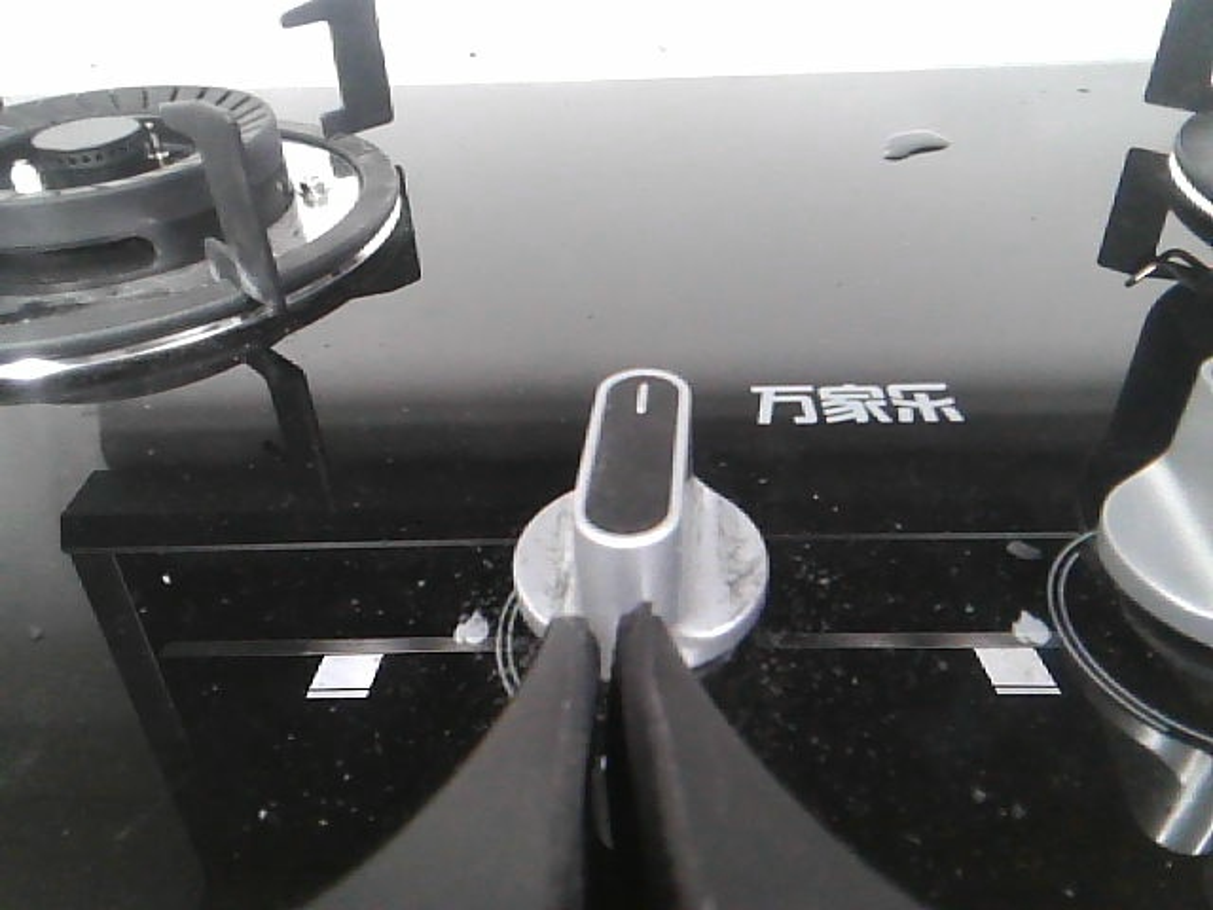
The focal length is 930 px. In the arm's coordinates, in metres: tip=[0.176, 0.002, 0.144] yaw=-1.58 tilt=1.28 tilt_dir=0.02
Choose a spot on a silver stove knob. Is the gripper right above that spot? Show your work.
Silver stove knob: pixel (643, 509)
Spot straight below the gripper: (614, 822)
Gap right in the image ≈ 0.006 m
Gap up in the image ≈ 0.024 m
Image right, in the arm's axes = (cos(yaw), sin(yaw)) = (cos(-1.58), sin(-1.58)) = (-0.009, -1.000)
Image up, in the arm's axes = (-sin(yaw), cos(yaw)) = (1.000, -0.009)
Move = gap right · image right + gap up · image up = 0.006 · (-0.009, -1.000) + 0.024 · (1.000, -0.009) = (0.024, -0.006) m
New position = tip + move = (0.176, 0.002) + (0.024, -0.006) = (0.200, -0.004) m
Length of the move = √(0.024² + (-0.006)²) = 0.025 m
Lined up (within 0.02 m)? 0.025 ≥ 0.02, so no
